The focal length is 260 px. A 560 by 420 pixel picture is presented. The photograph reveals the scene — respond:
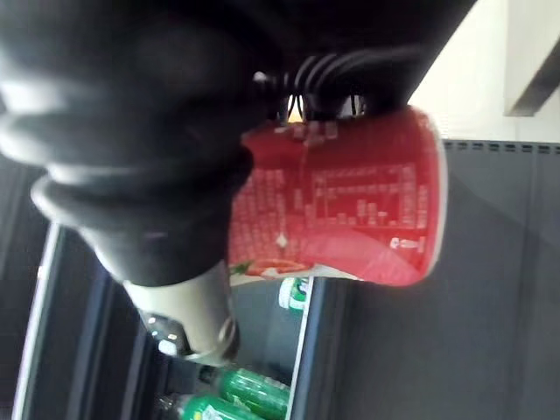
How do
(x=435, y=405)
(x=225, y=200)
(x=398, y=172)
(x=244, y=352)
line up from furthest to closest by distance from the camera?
1. (x=244, y=352)
2. (x=435, y=405)
3. (x=398, y=172)
4. (x=225, y=200)

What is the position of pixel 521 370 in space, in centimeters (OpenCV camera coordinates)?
(37.6, 22.8, 39.2)

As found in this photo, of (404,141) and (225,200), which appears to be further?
(404,141)

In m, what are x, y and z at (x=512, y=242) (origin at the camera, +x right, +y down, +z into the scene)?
(0.400, 0.038, 0.440)

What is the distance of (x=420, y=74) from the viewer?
0.07m

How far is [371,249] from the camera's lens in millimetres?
85

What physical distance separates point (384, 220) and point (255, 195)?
4.1cm

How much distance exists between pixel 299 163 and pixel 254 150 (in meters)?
0.02

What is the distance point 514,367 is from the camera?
39.6cm

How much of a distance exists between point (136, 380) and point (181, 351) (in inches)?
23.77

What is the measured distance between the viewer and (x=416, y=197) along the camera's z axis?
0.262 ft

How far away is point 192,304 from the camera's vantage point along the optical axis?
0.235ft

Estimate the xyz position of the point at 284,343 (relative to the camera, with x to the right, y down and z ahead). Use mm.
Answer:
(24, 247, 531)

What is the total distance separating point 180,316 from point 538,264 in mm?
569

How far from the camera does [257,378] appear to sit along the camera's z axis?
456 mm

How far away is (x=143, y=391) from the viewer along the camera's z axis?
56.0 centimetres

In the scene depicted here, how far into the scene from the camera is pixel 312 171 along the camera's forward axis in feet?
0.28

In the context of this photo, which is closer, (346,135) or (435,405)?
(346,135)

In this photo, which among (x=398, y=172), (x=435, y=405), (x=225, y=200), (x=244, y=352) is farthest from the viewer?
(x=244, y=352)

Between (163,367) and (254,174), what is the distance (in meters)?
0.66

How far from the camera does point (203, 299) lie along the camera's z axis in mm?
72

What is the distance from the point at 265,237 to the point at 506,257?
52.6 cm
